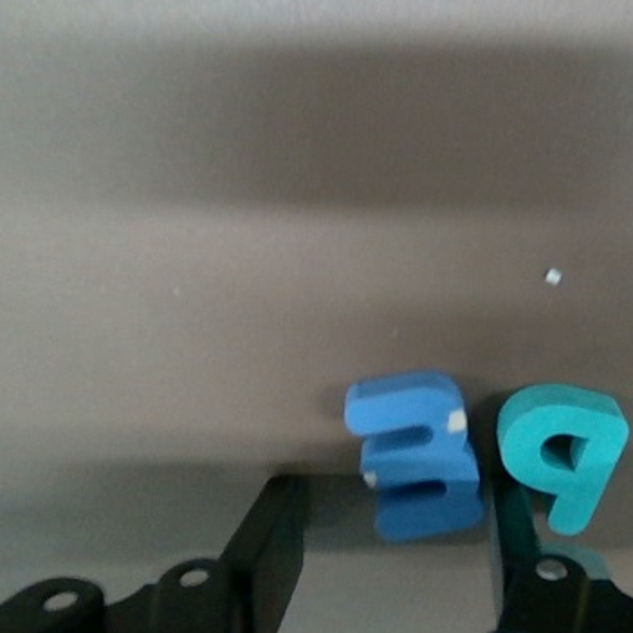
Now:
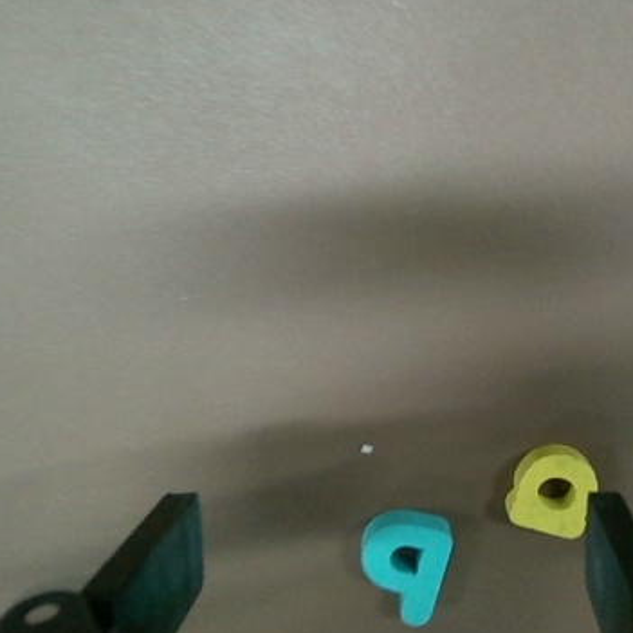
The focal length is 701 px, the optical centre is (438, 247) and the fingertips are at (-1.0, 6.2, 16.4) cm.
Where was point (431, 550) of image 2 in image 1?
[598, 442]
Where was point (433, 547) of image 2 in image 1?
[601, 438]
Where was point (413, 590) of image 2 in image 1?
[568, 492]
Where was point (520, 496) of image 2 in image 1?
out of view
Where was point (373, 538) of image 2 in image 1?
[521, 419]
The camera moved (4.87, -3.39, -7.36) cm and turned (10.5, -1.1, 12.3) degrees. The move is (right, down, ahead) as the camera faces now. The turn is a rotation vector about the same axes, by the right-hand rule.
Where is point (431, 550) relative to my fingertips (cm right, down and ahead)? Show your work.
Same point in image 1: (598, 442)
Lens distortion: small
With the camera's turn undone = (598, 442) rotated by (-10.5, 1.1, -12.3) degrees = (679, 546)
Parallax in x = 679 - 431 = 248 px
Pixels from centre = 679 - 438 = 241 px
Depth = (focal length · move right - pixels from centre · move ahead) / parallax = (701 · 4.87 - 241 · (-7.36)) / 248 = (3413.87 - (-1773.76)) / 248 = 5187.63 / 248 = 20.9 cm
Right of the camera = (x - centre x) · depth / focal length = (431 - 438) · 20.9 / 701 = -0.2 cm
Down from the camera = (y - centre y) · depth / focal length = (550 - 247) · 20.9 / 701 = 9.0 cm
Offset = (right, down, depth) - fingertips = (-0.2, 9.0, 20.9) - (-1.0, 6.2, 16.4) = (0.8, 2.8, 4.5) cm
Is that point where the fingertips would close? no
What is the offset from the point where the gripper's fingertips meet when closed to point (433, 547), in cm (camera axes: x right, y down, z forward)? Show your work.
Same point in image 1: (601, 438)
Lens distortion: small
With the camera's turn undone = (601, 438) rotated by (-10.5, 1.1, -12.3) degrees = (680, 540)
Parallax in x = 680 - 433 = 247 px
Pixels from centre = 680 - 438 = 242 px
Depth = (focal length · move right - pixels from centre · move ahead) / parallax = (701 · 4.87 - 242 · (-7.36)) / 247 = (3413.87 - (-1781.12)) / 247 = 5194.99 / 247 = 21.0 cm
Right of the camera = (x - centre x) · depth / focal length = (433 - 438) · 21.0 / 701 = -0.1 cm
Down from the camera = (y - centre y) · depth / focal length = (547 - 247) · 21.0 / 701 = 9.0 cm
Offset = (right, down, depth) - fingertips = (-0.1, 9.0, 21.0) - (-1.0, 6.2, 16.4) = (0.9, 2.8, 4.6) cm
Is that point where the fingertips would close? no
